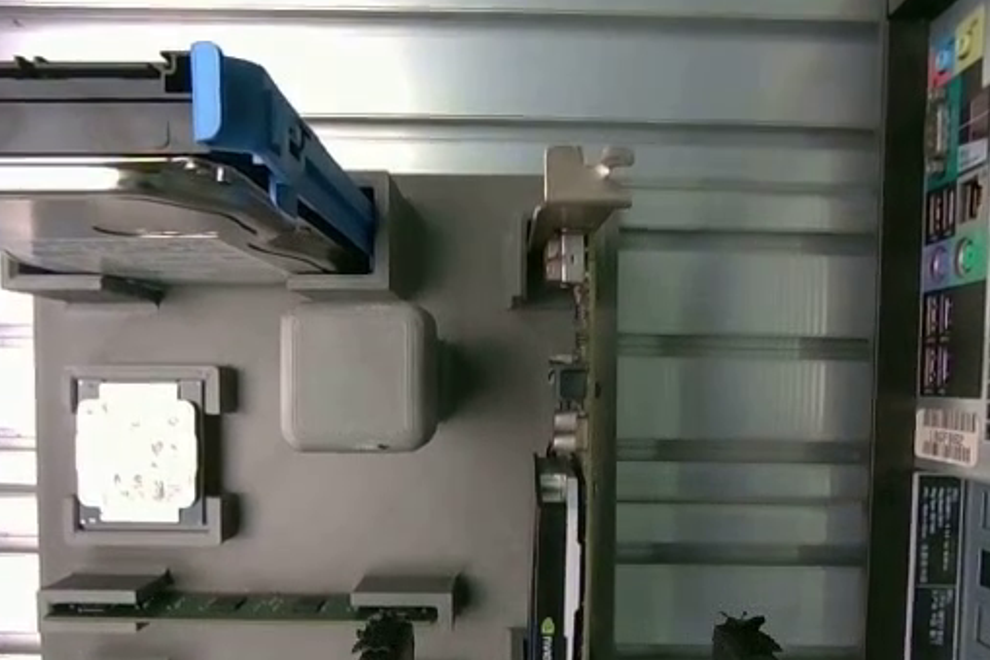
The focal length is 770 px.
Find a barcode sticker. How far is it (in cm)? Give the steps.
Location: (948, 437)
Edge pixels: (945, 462), (949, 410)
Size in pixels = √((949 − 945)² + (462 − 410)²) = 52 px
Physical size ≈ 1.8 cm
Distance = focal length × physical size / size in pixels = 770 × 1.8 / 52 = 26.7 cm
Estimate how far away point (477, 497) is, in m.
0.287
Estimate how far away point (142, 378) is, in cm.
27.2
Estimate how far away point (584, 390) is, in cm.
21.1
